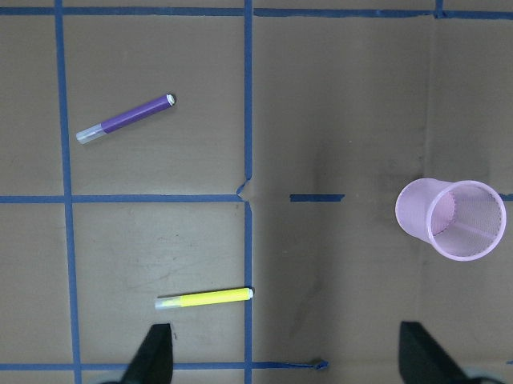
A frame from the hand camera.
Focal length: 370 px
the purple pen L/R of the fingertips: left
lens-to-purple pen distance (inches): 18.7
